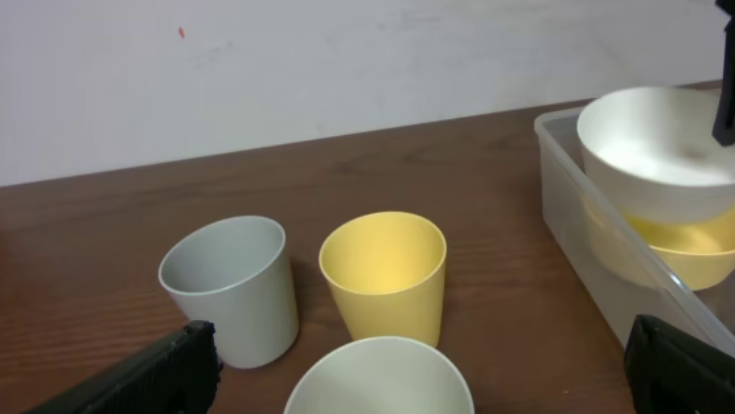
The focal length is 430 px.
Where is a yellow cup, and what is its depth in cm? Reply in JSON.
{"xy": [381, 255], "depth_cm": 30.0}
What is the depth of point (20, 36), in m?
0.48
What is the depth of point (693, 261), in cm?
27.6
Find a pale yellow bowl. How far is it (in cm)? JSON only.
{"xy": [710, 262], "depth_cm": 27.6}
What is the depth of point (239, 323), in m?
0.26
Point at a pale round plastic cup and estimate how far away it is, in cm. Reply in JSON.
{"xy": [385, 381], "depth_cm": 21.2}
